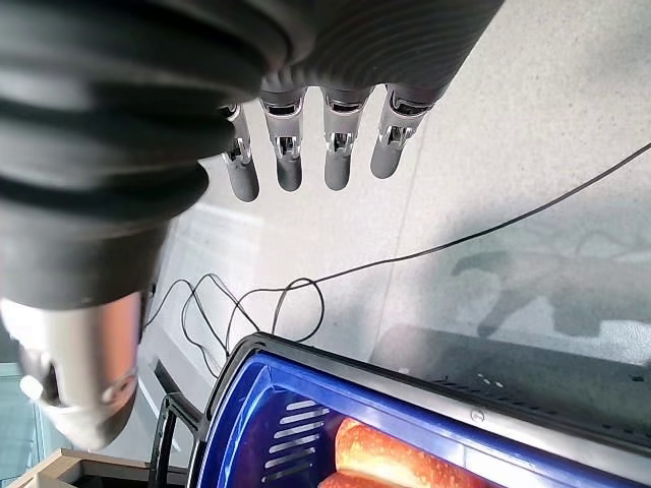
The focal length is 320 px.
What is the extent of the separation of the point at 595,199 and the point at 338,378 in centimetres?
43.3

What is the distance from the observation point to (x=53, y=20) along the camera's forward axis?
3.3cm

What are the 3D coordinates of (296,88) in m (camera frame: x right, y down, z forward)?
(-0.004, -0.048, 0.090)

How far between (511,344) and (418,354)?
13.9cm

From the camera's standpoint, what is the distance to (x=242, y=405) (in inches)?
10.98

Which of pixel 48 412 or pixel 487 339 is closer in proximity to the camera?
pixel 48 412

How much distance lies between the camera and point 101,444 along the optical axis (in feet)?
0.245

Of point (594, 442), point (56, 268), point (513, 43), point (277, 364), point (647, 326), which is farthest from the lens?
point (513, 43)

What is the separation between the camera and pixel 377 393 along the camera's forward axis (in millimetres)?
198

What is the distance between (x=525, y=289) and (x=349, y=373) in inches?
14.62

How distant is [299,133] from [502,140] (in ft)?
1.621

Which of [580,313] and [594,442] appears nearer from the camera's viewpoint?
[594,442]

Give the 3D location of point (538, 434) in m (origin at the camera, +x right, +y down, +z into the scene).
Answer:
(0.101, 0.078, 0.142)

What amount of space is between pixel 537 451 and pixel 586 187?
0.428 m

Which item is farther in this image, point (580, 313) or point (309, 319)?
point (309, 319)

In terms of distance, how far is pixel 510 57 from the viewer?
0.519 m

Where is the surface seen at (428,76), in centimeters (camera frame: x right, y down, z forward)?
(3.4, -5.2, 9.1)

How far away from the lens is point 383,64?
81 millimetres

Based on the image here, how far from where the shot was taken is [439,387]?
0.180 meters

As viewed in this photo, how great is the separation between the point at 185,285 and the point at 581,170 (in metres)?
1.088

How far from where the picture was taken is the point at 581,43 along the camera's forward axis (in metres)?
0.449

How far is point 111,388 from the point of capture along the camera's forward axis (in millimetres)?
64

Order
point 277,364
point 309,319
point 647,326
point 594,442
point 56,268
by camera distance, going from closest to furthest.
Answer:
point 56,268
point 594,442
point 277,364
point 647,326
point 309,319
